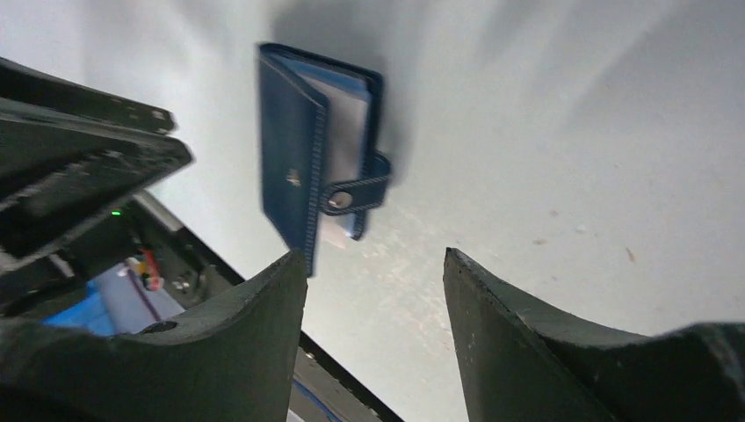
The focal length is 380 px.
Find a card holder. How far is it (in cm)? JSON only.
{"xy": [324, 166], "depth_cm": 16.8}
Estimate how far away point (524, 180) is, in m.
0.173
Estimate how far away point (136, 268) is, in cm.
42.2
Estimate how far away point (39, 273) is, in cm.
29.6
